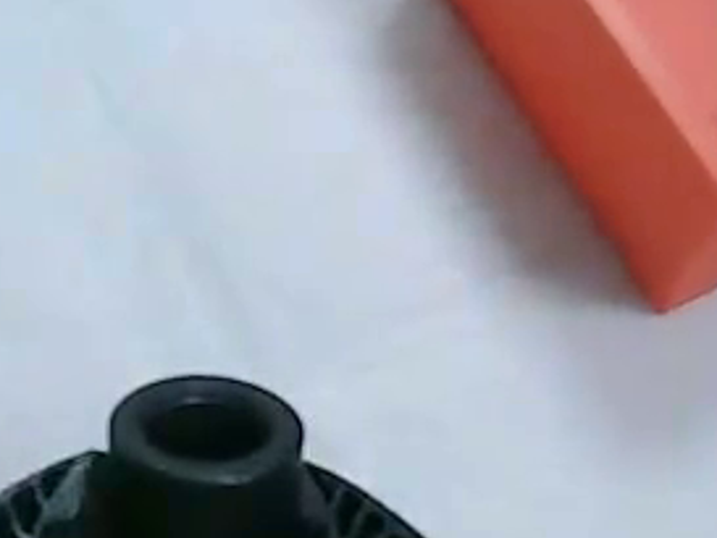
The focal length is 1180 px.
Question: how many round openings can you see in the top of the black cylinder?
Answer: just one

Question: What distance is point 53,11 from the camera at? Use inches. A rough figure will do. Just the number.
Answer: 11

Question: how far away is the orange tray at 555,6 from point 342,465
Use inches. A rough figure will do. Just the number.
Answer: 4

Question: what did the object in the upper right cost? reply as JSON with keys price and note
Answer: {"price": null, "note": "can't tell the price from a photo"}

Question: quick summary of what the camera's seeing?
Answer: A pale, whitish surface with the corner of an orange-red boxy object at the upper right and part of a black fixture, probably the gripper's, at the bottom left.

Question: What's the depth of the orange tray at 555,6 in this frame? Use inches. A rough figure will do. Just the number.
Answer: 9

